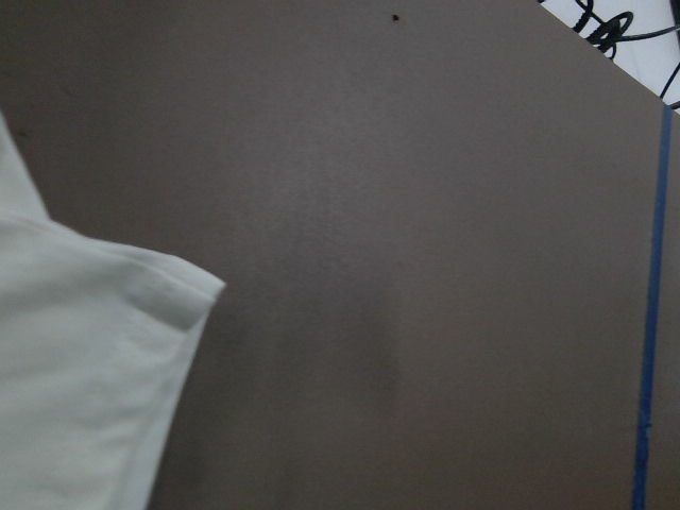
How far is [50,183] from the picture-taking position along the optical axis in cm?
16.6

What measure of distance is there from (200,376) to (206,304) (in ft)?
0.084

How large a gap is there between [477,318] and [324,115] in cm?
11.9

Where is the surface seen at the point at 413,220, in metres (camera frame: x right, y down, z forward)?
(0.034, -0.015, 0.231)

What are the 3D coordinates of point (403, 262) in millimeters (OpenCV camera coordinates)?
(28, 4, 224)

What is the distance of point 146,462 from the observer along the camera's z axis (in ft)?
0.520

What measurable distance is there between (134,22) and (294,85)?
6.7 cm

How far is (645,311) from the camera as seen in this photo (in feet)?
0.966

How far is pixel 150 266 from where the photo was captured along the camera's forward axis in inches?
6.71

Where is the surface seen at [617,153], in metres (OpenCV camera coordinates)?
(0.177, -0.064, 0.315)

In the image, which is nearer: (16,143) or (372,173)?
(16,143)

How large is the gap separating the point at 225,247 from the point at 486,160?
0.149m

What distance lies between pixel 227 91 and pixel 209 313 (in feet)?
0.300

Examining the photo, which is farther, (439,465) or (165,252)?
(439,465)

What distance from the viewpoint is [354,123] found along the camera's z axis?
0.227 m

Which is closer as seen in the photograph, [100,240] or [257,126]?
[100,240]

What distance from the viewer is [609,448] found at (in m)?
0.257

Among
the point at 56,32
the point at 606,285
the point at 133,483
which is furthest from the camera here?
the point at 606,285

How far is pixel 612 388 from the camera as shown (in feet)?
0.879

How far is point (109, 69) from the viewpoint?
183 millimetres

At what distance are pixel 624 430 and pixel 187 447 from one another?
229 millimetres

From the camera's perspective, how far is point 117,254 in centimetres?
16.7

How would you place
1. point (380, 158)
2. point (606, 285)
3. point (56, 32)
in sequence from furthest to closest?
point (606, 285) > point (380, 158) > point (56, 32)
